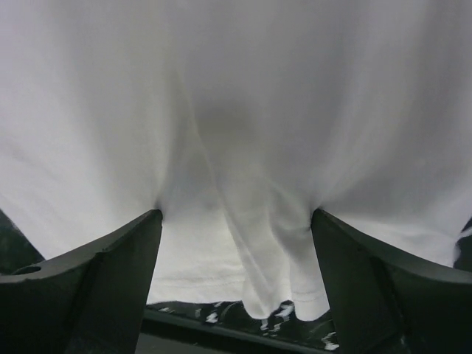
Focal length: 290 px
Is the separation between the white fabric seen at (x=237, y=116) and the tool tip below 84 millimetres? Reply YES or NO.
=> YES
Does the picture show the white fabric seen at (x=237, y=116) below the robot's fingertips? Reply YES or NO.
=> NO
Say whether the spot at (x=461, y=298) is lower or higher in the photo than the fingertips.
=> lower
